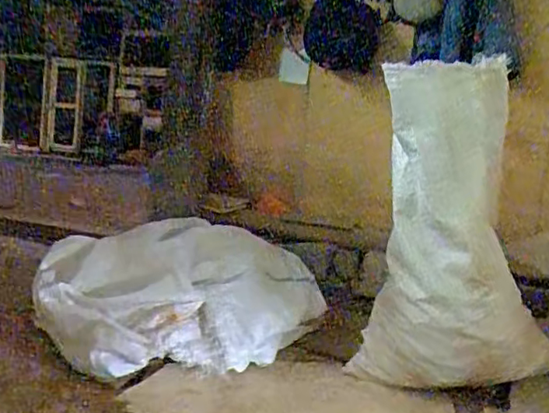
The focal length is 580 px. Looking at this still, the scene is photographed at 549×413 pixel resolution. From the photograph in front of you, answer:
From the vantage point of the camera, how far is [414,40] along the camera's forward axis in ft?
4.048

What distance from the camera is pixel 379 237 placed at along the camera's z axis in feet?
5.591

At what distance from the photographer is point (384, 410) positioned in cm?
134.8

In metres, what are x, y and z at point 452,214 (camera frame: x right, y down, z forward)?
(0.414, 0.018, 1.344)

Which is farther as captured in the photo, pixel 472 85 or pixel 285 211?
pixel 285 211

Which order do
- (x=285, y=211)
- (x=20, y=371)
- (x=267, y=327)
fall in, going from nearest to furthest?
(x=20, y=371) → (x=267, y=327) → (x=285, y=211)

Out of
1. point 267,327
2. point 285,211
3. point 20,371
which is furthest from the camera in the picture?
point 285,211

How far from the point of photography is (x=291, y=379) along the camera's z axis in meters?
1.415

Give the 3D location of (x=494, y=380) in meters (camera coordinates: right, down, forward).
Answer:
(0.505, 0.400, 1.342)

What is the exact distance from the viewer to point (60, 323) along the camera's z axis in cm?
133.8

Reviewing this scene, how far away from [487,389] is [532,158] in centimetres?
56.0

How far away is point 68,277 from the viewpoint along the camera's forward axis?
1.366 m

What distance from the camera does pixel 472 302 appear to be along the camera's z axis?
1.338 m

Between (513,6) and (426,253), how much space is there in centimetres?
58.2

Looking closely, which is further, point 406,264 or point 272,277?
point 272,277

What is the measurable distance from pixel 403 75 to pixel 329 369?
0.746 meters

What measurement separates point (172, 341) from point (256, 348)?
20.9 cm

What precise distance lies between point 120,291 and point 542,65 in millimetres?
1119

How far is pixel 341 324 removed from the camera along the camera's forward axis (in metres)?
1.575

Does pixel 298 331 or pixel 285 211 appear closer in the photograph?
pixel 298 331

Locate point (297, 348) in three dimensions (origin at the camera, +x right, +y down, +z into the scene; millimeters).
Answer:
(59, 364, 1503)

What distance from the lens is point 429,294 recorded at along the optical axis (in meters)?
1.362

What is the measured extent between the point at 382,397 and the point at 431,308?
0.788ft
